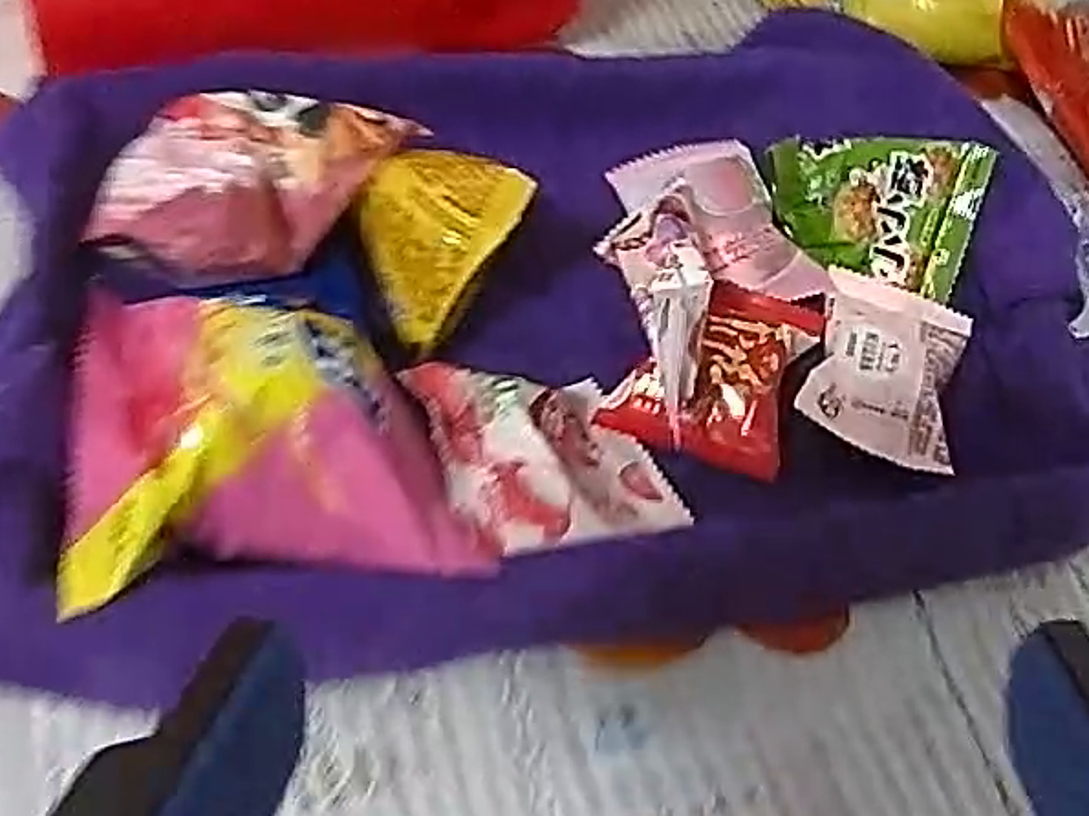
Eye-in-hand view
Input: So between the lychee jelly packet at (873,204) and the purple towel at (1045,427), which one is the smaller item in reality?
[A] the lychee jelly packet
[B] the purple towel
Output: [A] the lychee jelly packet
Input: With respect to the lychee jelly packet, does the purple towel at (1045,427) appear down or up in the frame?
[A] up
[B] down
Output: [B] down
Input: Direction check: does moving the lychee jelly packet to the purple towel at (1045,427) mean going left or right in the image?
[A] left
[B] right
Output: [B] right
